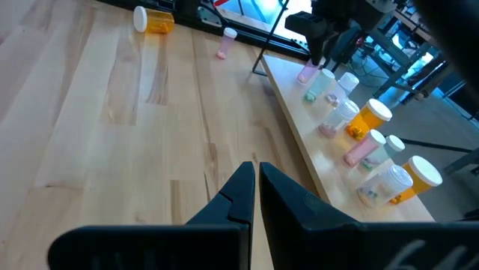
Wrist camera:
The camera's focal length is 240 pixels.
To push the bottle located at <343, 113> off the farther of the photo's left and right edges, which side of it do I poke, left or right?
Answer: right
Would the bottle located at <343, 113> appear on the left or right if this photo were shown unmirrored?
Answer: right
